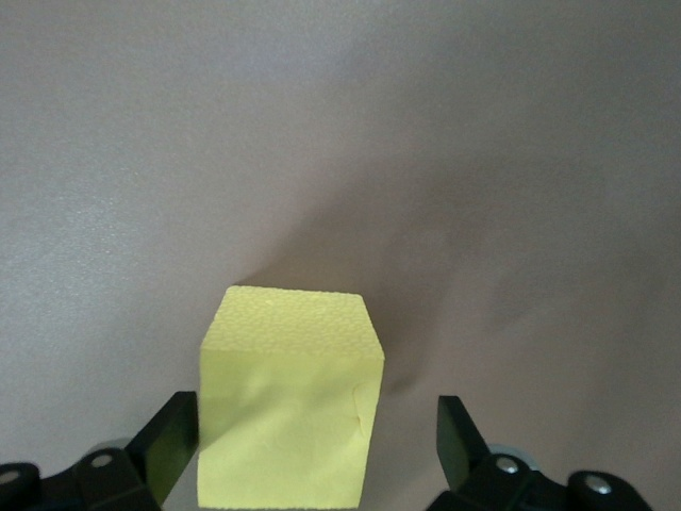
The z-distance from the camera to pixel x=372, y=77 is 16.4 centimeters.
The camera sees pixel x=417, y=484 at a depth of 21.9 centimeters.
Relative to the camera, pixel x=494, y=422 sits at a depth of 21.3 centimeters.
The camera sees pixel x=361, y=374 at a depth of 13.3 centimeters.
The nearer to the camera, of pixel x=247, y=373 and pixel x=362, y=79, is pixel x=247, y=373.
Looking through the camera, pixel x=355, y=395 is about 13.4 centimeters away.
